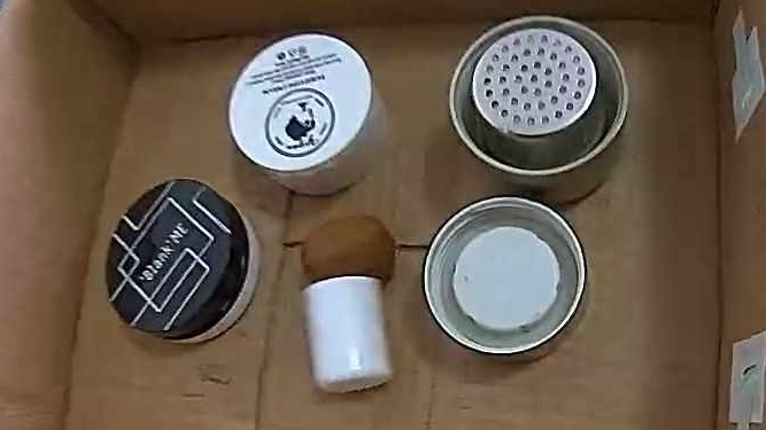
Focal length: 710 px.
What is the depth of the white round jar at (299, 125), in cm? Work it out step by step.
Actual span: about 6.5 cm
Edge pixels: (257, 167), (364, 61)
Span in the image = sqrt((364 - 257)^2 + (167 - 61)^2) = 151 px
Depth = focal length * actual span / span in the image = 710 * 6.5 / 151 = 30.6 cm
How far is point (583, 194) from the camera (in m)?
0.293
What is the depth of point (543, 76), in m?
0.253
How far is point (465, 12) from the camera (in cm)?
32.0
